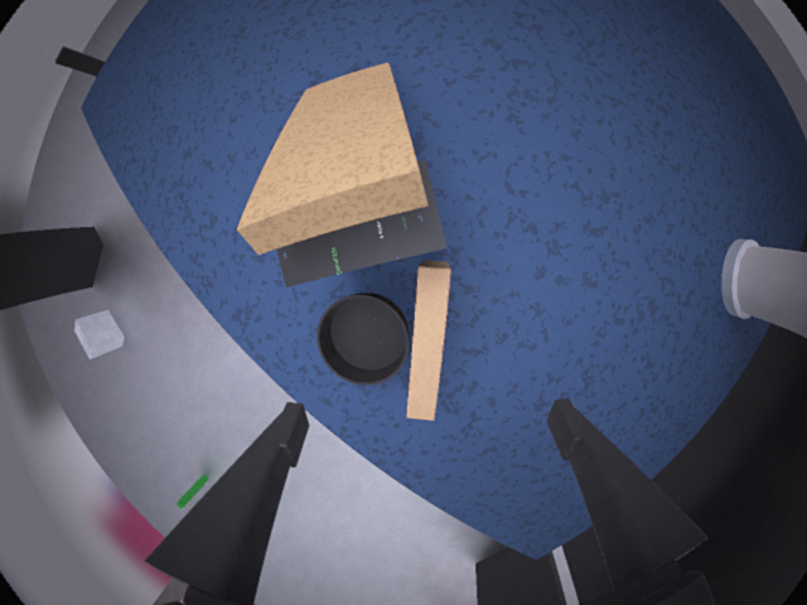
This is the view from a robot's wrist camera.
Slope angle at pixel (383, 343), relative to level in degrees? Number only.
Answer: 0
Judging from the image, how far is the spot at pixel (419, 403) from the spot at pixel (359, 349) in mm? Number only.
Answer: 83
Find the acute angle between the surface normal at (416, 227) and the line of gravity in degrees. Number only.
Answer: 0
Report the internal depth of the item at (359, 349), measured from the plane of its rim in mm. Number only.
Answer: 21
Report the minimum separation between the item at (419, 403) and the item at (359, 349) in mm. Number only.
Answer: 5
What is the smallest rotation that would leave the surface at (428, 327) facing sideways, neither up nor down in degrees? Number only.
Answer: 90
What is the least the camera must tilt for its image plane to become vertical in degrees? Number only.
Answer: 77
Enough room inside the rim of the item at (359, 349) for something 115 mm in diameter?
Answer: no
